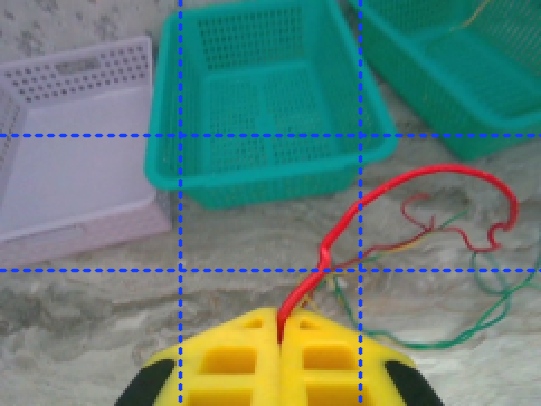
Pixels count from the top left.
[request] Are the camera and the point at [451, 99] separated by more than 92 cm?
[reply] nope
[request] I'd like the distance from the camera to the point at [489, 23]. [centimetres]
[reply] 55.2 cm
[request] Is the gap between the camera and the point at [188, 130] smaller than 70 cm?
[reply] yep
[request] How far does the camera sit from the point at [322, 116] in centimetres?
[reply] 50.6 cm
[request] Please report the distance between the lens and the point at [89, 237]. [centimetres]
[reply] 38.0 cm
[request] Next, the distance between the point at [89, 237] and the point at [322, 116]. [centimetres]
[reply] 35.7 cm
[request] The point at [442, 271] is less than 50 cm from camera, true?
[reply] yep
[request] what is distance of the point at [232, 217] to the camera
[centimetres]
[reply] 42.3 cm
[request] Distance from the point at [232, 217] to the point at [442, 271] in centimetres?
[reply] 25.4 cm
